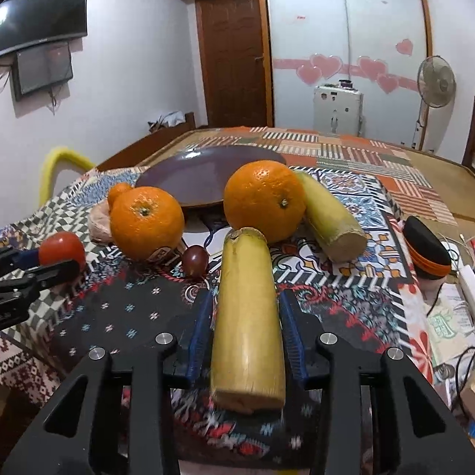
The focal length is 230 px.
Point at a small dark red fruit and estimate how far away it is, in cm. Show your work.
Pixel: (196, 258)
Opposite edges: (182, 261), (208, 261)
Apparent size = 208 - 182 = 26 px
Actual size ≈ 1.9 cm
Depth = focal length * actual size / apparent size = 230 * 1.9 / 26 = 16.8 cm
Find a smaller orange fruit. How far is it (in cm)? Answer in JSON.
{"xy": [118, 188], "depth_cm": 21.4}
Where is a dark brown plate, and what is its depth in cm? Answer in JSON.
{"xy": [196, 177], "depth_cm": 29.3}
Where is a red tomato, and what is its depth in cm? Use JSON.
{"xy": [61, 246], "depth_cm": 14.4}
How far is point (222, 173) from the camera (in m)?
0.291
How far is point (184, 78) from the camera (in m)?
2.049
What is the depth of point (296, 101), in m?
1.739
